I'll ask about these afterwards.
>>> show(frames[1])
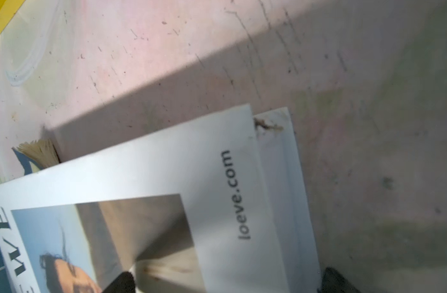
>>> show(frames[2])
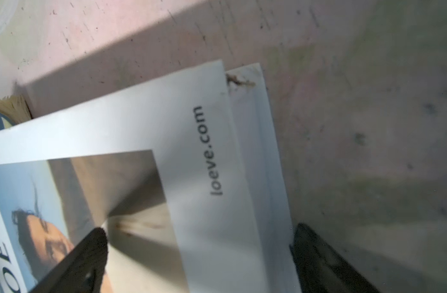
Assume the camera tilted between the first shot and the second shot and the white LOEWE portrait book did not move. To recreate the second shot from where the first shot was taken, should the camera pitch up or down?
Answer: down
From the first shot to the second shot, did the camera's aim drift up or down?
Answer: down
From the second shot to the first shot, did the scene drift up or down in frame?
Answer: down
